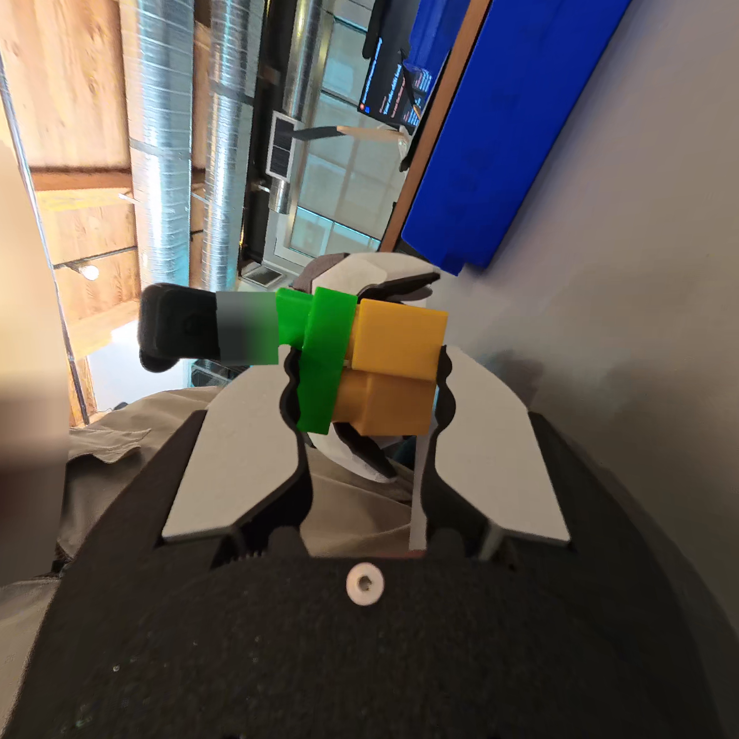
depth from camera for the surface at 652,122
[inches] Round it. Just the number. 6
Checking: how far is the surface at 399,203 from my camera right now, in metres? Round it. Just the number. 0.72
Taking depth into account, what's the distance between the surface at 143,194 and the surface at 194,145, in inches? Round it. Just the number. 50
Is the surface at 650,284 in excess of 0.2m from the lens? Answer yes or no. no
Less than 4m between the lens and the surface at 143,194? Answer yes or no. yes
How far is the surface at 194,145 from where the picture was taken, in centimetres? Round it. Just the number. 336
